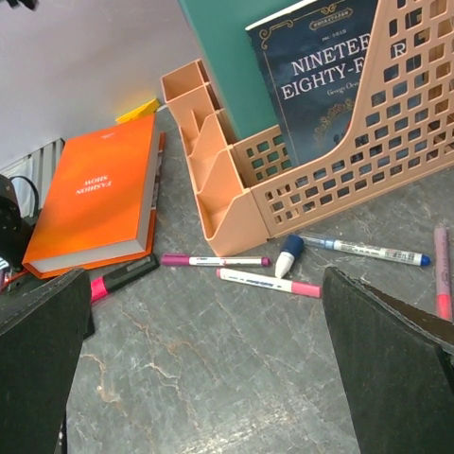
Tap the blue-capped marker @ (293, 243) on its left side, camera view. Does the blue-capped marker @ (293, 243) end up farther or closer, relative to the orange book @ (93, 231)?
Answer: farther
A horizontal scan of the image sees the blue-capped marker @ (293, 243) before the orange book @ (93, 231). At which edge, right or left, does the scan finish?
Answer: left
